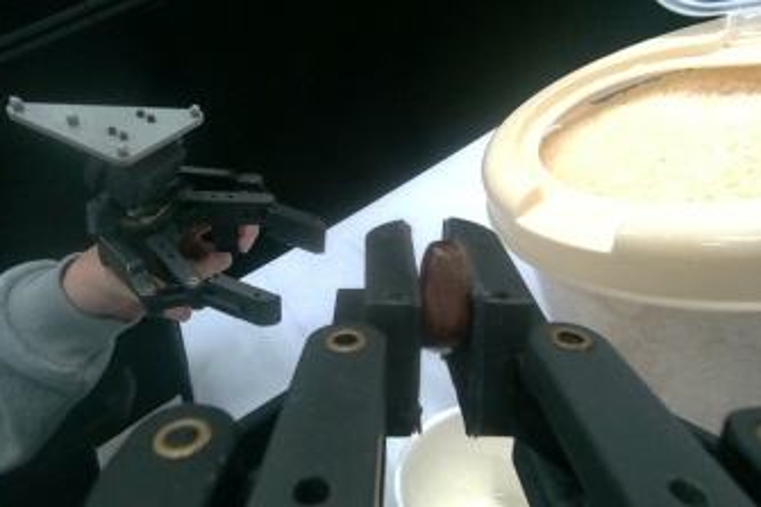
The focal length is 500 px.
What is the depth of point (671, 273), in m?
0.14
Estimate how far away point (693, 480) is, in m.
0.05
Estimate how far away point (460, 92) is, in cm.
134.4
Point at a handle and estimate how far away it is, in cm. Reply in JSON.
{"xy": [446, 294], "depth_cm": 8.6}
